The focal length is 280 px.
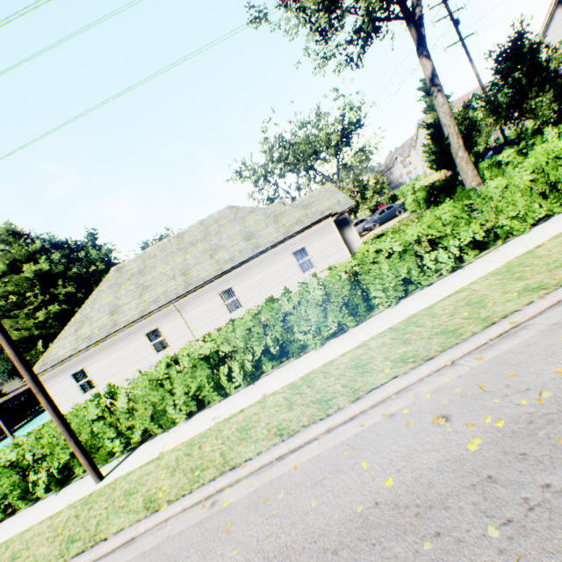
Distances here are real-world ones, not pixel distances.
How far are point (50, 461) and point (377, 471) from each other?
29.7ft

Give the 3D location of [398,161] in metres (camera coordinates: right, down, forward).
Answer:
(31.52, -32.23, 75.56)

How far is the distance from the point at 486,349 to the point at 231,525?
460 centimetres

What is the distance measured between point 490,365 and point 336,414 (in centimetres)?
243

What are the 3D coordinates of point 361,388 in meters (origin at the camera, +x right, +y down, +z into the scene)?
(1.44, 1.92, 5.02)

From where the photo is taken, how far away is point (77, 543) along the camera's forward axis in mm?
5035

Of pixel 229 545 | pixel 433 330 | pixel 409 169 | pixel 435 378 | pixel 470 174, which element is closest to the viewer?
pixel 229 545

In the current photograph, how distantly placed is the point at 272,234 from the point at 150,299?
848 cm

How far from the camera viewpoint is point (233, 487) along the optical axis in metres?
4.52

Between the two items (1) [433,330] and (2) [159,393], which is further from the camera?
(2) [159,393]

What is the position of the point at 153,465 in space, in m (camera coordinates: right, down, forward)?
(-2.87, 4.15, 6.30)

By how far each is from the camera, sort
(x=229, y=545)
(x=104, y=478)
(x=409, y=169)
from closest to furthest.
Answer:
(x=229, y=545) → (x=104, y=478) → (x=409, y=169)

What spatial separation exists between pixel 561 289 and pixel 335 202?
13.8m

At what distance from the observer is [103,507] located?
5730mm

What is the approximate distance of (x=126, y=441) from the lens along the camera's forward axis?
27.6ft

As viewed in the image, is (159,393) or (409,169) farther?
(409,169)

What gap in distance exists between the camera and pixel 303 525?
3.31 meters

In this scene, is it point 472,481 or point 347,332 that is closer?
point 472,481

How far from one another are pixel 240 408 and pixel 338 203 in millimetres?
14010

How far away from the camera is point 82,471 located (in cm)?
848

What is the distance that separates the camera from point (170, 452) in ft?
21.2

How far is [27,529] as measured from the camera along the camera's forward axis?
657cm

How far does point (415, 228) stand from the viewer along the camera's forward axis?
7906mm
